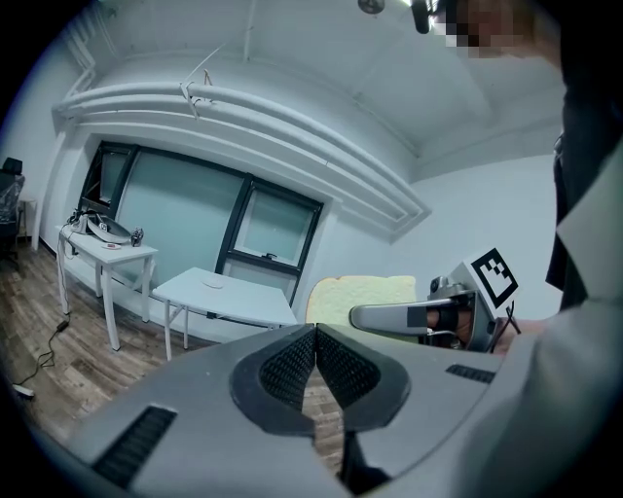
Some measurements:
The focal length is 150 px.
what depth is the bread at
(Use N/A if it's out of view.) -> 0.5 feet.
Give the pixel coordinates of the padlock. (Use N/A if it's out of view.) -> N/A
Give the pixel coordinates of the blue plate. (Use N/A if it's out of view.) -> N/A
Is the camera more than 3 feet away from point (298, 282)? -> yes
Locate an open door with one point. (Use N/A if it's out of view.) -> N/A
